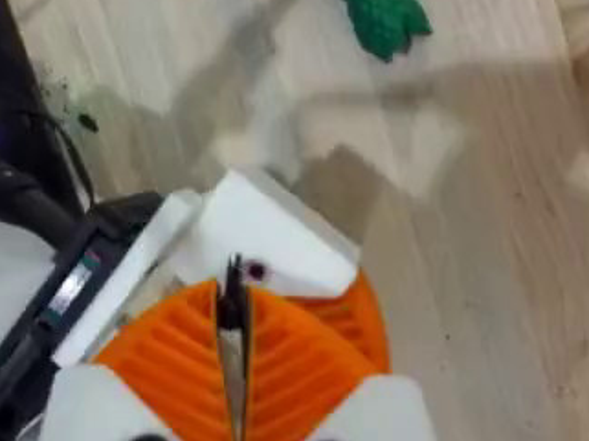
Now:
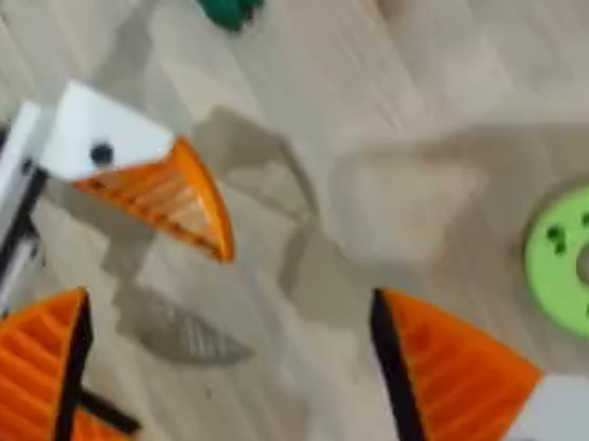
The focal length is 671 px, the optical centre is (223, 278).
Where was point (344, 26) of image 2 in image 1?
[523, 85]
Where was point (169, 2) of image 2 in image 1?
[308, 4]
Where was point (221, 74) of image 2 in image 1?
[354, 107]
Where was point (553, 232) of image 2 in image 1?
out of view
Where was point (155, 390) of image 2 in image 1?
hidden
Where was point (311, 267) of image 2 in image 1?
[411, 351]
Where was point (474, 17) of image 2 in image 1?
out of view
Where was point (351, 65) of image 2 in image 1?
[520, 133]
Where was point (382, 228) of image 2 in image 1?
[508, 329]
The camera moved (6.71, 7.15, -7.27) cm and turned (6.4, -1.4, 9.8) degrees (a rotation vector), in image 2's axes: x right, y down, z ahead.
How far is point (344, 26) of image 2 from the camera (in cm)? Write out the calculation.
Match in image 1: (523, 85)
Lens distortion: small
Without the rotation = (523, 85) rotated by (-6.4, 1.4, -9.8) degrees = (503, 114)
Disparity in x = 503 - 344 = 159 px
Pixels from centre = 503 - 223 = 280 px
Depth = (focal length * move right - pixels from centre * move ahead) / disparity = (671 * 6.71 - 280 * (-7.27)) / 159 = (4502.41 - (-2035.6)) / 159 = 6538.01 / 159 = 41.1 cm
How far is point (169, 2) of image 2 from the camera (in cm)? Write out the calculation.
Match in image 1: (308, 4)
Lens distortion: small
Without the rotation = (308, 4) rotated by (-6.4, 1.4, -9.8) degrees = (281, 76)
Disparity in x = 281 - 169 = 112 px
Pixels from centre = 281 - 223 = 58 px
Depth = (focal length * move right - pixels from centre * move ahead) / disparity = (671 * 6.71 - 58 * (-7.27)) / 112 = (4502.41 - (-421.66)) / 112 = 4924.07 / 112 = 44.0 cm
